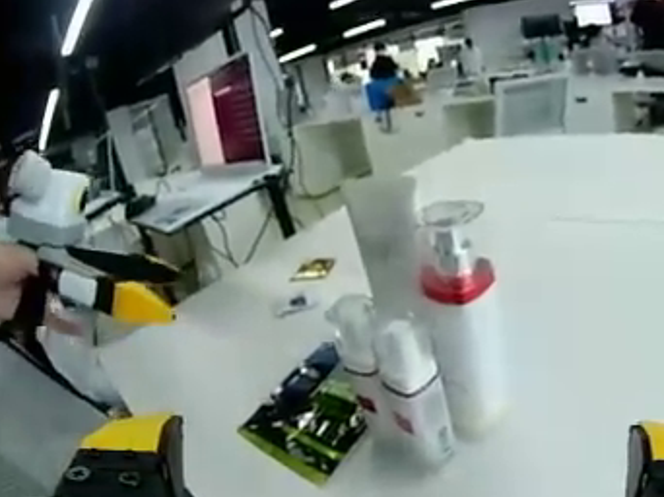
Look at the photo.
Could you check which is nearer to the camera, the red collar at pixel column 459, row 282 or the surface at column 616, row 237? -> It looks like the red collar at pixel column 459, row 282 is nearer.
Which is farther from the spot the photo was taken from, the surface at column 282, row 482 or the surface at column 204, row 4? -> The surface at column 204, row 4 is more distant.
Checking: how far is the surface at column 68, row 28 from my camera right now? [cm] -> 275.9 centimeters or so.
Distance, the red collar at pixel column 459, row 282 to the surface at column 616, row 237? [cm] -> Estimated: 37.0 centimeters.
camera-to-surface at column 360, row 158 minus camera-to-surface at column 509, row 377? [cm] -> By about 345.7 centimeters.
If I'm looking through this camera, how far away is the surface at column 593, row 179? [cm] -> Roughly 64.1 centimeters from the viewpoint.
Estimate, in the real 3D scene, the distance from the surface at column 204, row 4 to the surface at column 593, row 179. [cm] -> Somewhere around 79.3 centimeters.
